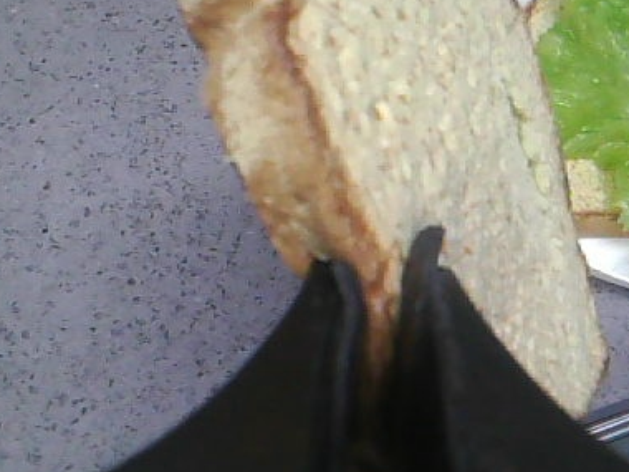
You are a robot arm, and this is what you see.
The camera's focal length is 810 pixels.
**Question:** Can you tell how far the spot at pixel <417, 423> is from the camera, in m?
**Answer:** around 0.098m

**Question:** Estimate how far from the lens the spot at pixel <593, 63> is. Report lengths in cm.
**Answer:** around 35.9cm

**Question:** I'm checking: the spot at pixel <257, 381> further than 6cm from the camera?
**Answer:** yes

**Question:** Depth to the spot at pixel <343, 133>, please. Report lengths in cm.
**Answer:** around 11.6cm

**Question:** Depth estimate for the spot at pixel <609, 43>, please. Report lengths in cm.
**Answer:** around 35.7cm

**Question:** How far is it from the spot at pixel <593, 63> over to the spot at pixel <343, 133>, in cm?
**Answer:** around 28.1cm

